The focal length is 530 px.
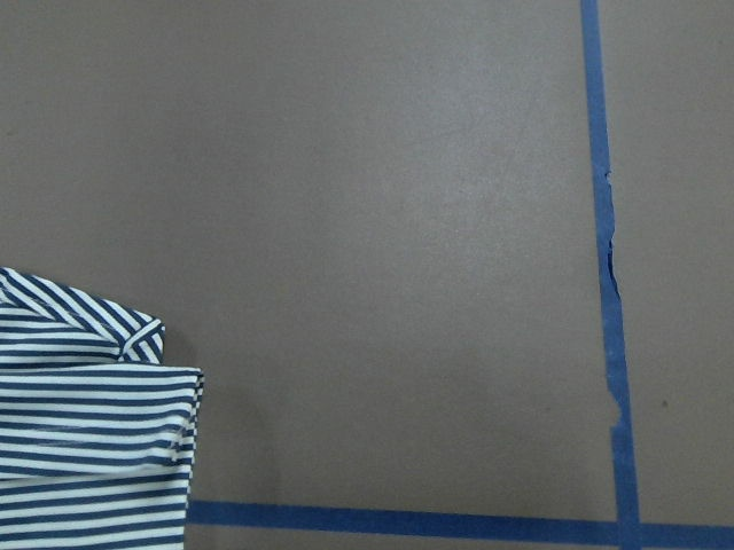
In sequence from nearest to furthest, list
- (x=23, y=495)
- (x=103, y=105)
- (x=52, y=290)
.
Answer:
(x=23, y=495) < (x=52, y=290) < (x=103, y=105)

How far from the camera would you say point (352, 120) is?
29.7 centimetres

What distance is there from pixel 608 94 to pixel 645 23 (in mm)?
58

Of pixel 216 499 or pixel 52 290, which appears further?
pixel 52 290

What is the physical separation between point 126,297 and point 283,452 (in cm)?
11.1

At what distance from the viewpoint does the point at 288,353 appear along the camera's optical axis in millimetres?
259

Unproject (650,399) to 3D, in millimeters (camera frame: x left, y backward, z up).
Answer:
(-134, -252, -60)

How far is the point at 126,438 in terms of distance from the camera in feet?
0.762

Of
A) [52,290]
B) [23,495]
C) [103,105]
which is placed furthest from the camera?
[103,105]

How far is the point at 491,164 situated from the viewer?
289mm

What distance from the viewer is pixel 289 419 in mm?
249

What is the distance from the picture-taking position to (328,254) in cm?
27.4

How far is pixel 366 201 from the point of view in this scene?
0.928 ft

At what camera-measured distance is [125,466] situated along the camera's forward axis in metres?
0.228

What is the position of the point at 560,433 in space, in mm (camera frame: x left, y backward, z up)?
(-90, -248, -75)

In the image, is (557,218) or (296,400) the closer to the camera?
(296,400)

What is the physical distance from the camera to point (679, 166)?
0.289m

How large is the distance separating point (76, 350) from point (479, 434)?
194 mm

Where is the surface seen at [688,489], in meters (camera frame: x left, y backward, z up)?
(-0.146, -0.240, -0.099)

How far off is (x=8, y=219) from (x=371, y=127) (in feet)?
0.655

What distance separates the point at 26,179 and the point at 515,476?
29.4 centimetres

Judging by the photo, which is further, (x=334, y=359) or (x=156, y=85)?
(x=156, y=85)

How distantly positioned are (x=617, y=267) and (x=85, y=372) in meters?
0.263
